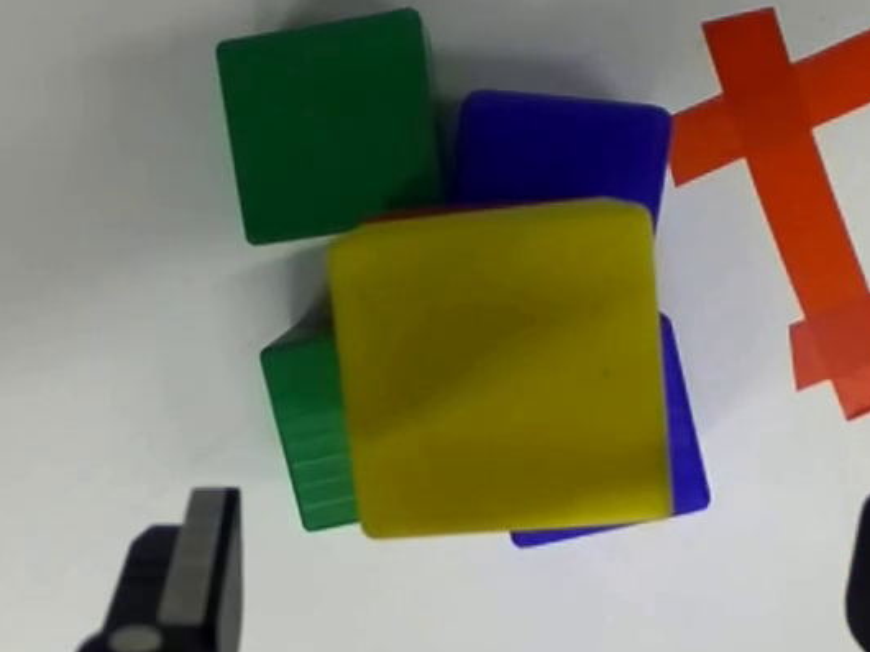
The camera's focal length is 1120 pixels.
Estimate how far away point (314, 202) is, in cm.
27.3
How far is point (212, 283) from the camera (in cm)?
33.3
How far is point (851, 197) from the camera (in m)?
0.303
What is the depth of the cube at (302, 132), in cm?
27.1
